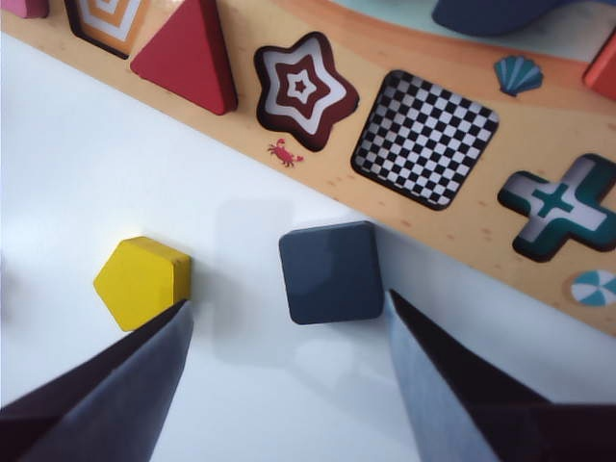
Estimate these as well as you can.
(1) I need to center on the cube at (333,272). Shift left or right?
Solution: right
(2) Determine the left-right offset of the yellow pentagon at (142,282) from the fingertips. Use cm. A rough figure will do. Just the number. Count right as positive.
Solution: -5
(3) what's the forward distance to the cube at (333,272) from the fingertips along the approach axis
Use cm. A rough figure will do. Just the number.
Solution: 1
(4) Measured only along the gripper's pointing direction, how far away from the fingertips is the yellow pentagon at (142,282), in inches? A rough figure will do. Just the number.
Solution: 1
